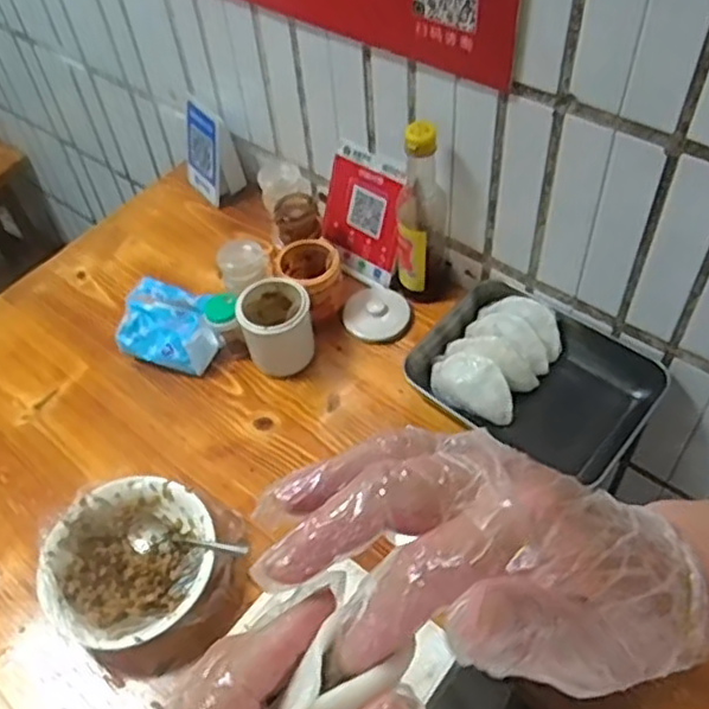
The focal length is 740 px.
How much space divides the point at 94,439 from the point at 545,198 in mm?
590

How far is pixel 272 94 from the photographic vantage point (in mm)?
980

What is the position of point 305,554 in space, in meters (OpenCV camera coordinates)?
(-0.017, 0.068, 0.252)

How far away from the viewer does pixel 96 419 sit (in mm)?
893

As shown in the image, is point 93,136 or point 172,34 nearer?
point 172,34

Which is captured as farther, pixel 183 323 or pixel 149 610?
pixel 183 323

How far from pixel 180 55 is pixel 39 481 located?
2.037 ft

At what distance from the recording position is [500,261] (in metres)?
0.903

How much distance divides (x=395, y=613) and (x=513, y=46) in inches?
23.56

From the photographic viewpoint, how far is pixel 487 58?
2.329 ft

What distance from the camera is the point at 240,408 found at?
0.893m

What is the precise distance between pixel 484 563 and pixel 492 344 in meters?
0.637

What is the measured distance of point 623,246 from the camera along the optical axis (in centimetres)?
77.2

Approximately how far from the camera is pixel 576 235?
2.630 ft

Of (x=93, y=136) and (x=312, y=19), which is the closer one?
(x=312, y=19)

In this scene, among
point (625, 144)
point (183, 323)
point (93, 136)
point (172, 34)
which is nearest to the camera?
point (625, 144)

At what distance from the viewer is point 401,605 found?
0.237 meters

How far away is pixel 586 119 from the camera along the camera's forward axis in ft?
2.267

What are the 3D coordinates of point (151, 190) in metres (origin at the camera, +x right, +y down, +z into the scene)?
(-0.327, -0.264, 1.171)

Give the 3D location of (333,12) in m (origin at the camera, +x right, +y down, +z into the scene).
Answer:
(-0.023, -0.373, 0.795)

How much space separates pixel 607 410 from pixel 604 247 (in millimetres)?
195

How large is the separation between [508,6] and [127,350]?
0.594 metres

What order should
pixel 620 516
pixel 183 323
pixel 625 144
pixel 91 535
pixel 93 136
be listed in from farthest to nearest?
pixel 93 136, pixel 183 323, pixel 91 535, pixel 625 144, pixel 620 516
